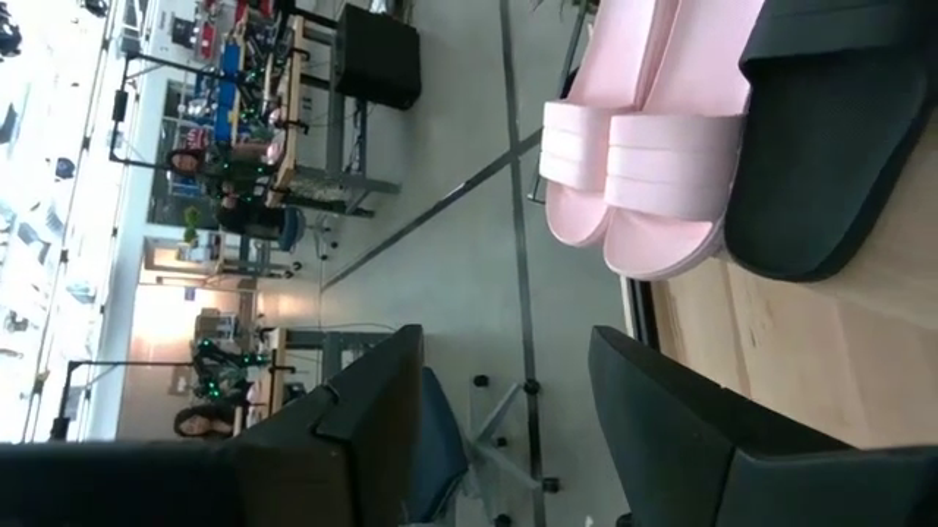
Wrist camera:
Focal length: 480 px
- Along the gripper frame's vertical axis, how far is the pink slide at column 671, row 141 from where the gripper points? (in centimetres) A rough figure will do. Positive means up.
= 3
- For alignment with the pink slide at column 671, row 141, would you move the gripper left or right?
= right
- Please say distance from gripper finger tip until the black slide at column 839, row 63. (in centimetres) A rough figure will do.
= 28
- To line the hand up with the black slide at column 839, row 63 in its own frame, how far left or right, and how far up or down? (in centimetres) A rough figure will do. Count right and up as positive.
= 19, 7
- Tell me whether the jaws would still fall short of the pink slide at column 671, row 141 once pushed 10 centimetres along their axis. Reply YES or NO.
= YES.
